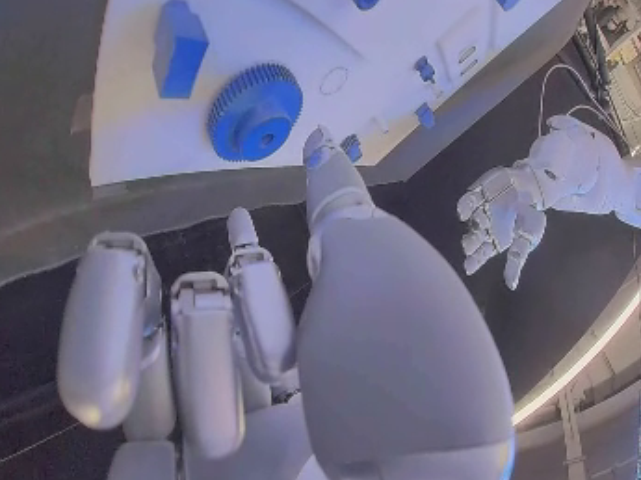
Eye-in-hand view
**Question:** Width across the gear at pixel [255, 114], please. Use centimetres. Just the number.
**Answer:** 5.7

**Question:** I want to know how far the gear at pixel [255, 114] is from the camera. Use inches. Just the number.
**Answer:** 4.9

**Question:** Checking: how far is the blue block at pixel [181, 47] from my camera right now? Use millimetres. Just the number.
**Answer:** 63

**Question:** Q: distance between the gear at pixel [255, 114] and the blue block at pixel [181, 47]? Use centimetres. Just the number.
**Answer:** 6.2

